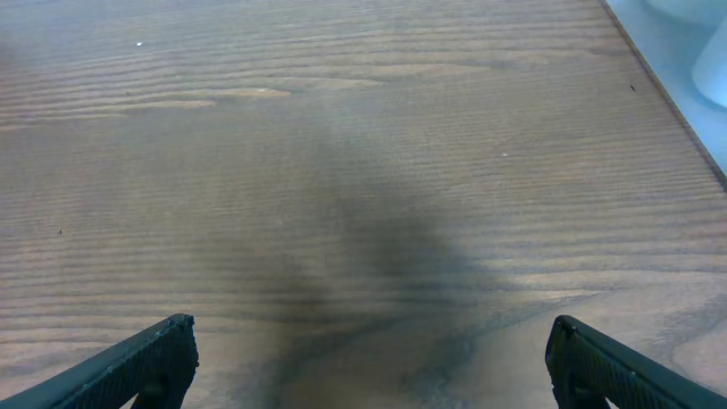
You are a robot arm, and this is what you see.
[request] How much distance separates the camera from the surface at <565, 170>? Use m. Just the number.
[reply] 0.237
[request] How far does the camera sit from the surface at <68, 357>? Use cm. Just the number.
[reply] 20.1
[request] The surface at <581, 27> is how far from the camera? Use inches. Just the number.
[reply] 12.0
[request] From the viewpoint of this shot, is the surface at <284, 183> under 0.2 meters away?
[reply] No
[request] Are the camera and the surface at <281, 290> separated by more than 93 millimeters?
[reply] Yes
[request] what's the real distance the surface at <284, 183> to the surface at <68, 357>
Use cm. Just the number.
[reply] 15.4
